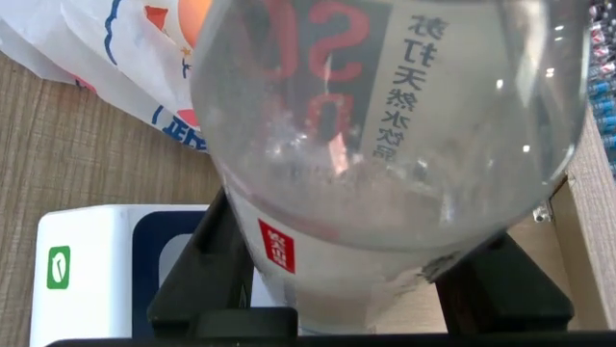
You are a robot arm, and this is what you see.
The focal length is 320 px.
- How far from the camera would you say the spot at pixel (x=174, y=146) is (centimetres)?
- ~20.9 centimetres
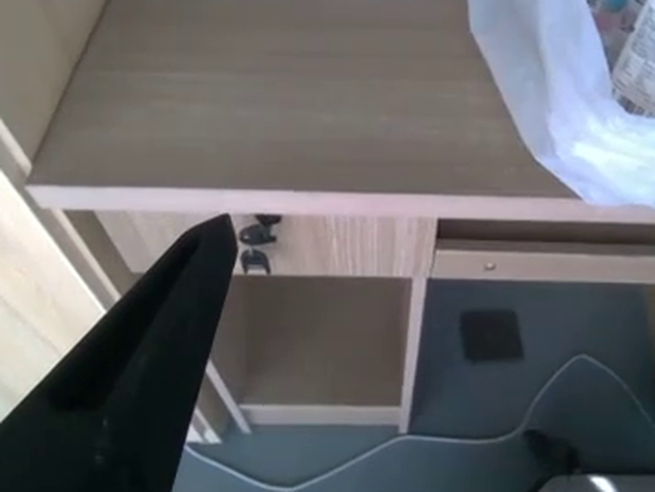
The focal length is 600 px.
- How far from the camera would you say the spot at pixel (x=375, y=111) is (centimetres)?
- ~53.1 centimetres
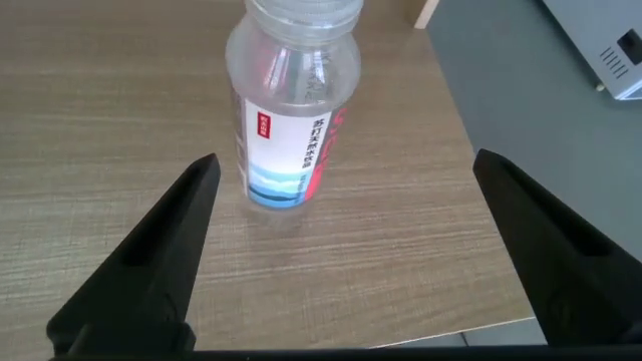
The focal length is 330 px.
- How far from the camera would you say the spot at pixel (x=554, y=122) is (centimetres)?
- ~143.2 centimetres
